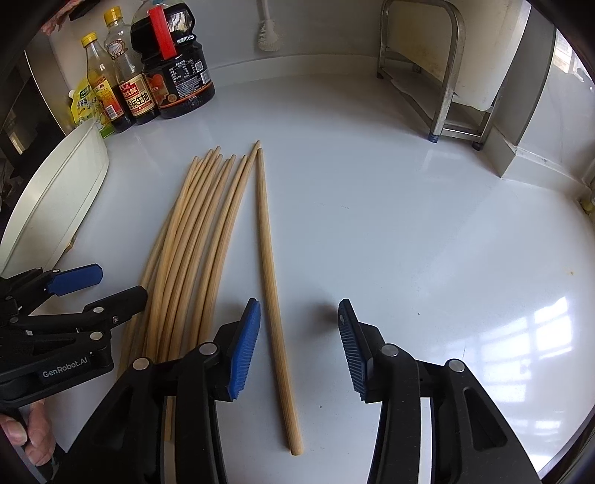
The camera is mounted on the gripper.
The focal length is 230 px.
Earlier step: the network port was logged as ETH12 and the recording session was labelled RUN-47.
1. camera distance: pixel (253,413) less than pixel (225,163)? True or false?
True
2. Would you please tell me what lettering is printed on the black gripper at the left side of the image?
GenRobot.AI
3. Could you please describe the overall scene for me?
A glossy white countertop holds a group of thin wooden sticks resembling chopsticks, with one lying slightly apart from the rest. Bottles and a dark jar stand at the back left near a white container, and a metal rack is at the back right. Black gripper parts with blue pads reach in from the bottom and left.
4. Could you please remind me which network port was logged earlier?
ETH12
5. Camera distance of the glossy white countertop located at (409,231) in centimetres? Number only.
14.8
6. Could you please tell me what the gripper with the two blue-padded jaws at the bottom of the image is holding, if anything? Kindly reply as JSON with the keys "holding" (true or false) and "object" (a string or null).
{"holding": false, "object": null}
